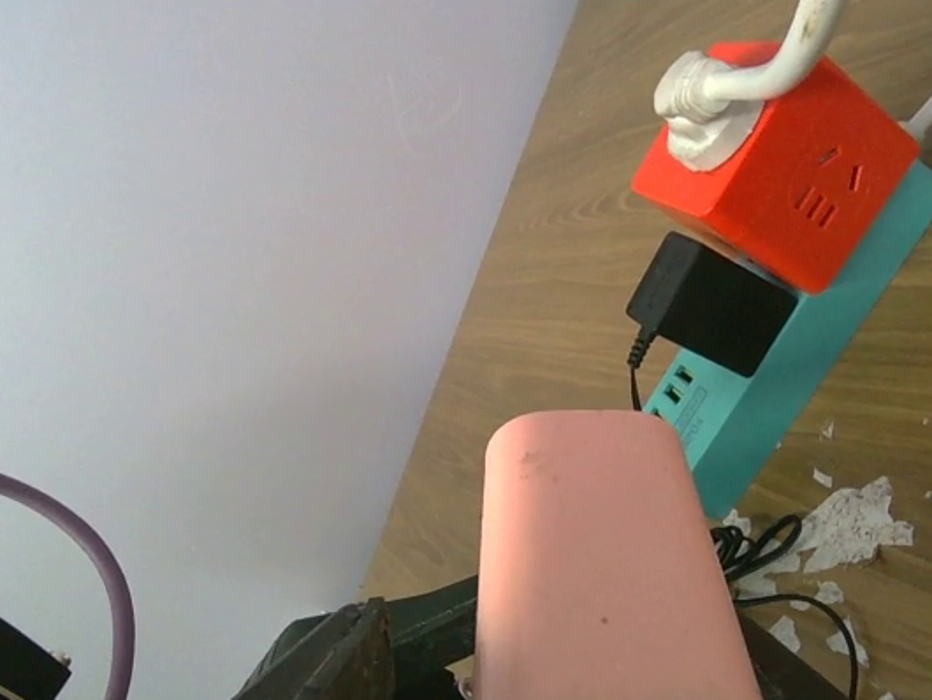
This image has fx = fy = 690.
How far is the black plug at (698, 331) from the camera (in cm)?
25.8
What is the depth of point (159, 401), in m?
0.603
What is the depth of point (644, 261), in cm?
41.2
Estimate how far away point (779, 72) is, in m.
0.135
